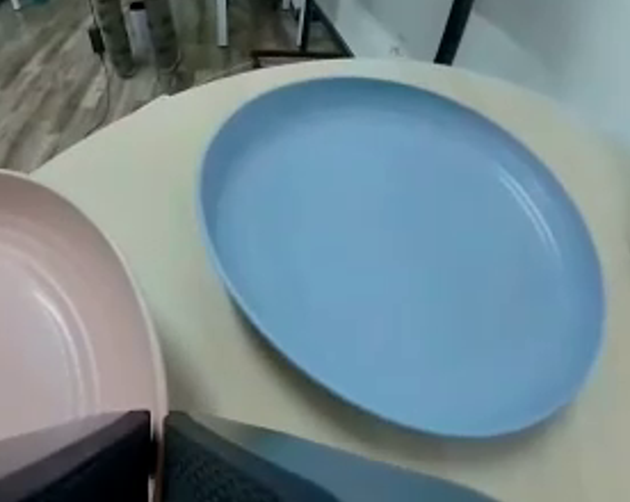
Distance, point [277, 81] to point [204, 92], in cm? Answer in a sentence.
Measured point to point, point [277, 81] and point [204, 92] are 7.2 cm apart.
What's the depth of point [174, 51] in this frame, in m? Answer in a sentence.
The camera sees point [174, 51] at a depth of 1.566 m.
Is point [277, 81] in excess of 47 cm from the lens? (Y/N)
N.
